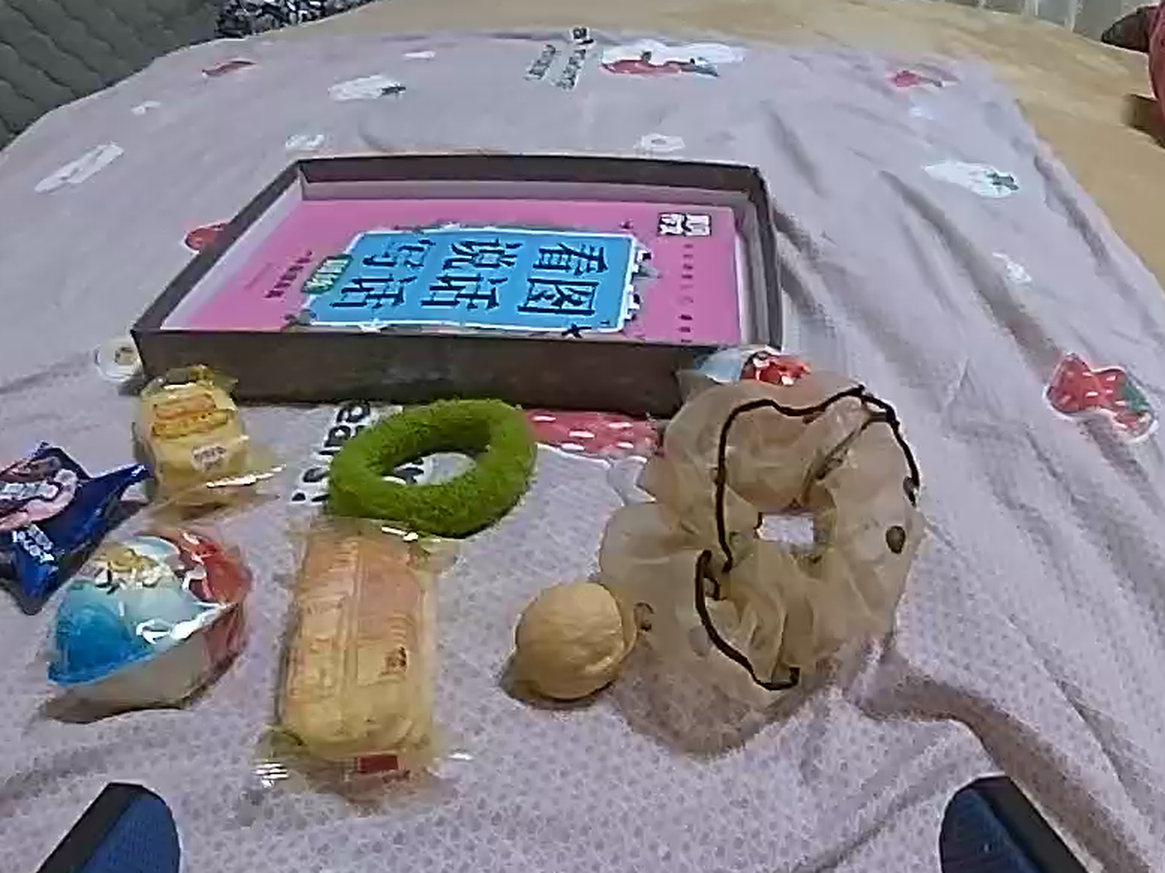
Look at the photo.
In a horizontally flipped copy of this photo, which side would the blue-and-white egg-shaped pack at (147, 616) be on compared with the long orange biscuit pack at (355, 653), left or right?
A: right B: left
=> A
Turning the photo upside down by flipping it top to bottom, on which side would the long orange biscuit pack at (355, 653) appear, right or left?
A: left B: right
=> A
Taking image rows numbered from the bottom, is the row of the long orange biscuit pack at (355, 653) minus the row of the yellow snack pack at (190, 436) negative or positive?
A: positive B: negative
=> B
Would pushing the blue cookie pack at (35, 521) away from the walnut send it rightward in this image?
A: no B: yes
=> A
If the photo were rotated a quarter turn counterclockwise, would the blue cookie pack at (35, 521) end up nearer the top or bottom?
A: bottom B: top
=> A
If the photo were rotated 90 degrees clockwise, which would be further left: the long orange biscuit pack at (355, 653) or the blue cookie pack at (35, 521)?
A: the blue cookie pack B: the long orange biscuit pack
=> B
